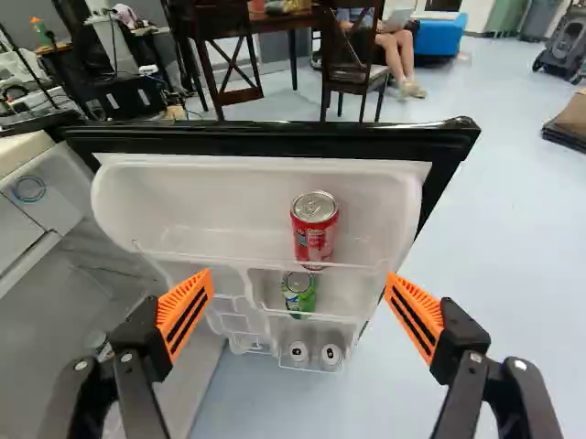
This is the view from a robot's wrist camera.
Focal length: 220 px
1. The red can at (x=314, y=228): how wide?
0.048 metres.
2. Order the red can at (x=314, y=228) and the green can at (x=298, y=295) by distance to the camera: which is closest?
The red can.
3. The red can at (x=314, y=228) — how long is it?
0.087 metres.
